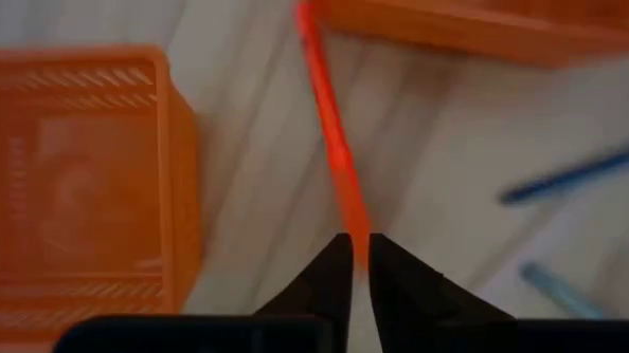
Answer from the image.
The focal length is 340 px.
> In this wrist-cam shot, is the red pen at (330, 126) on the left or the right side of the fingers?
Left.
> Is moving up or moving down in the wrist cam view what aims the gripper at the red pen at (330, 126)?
Up.
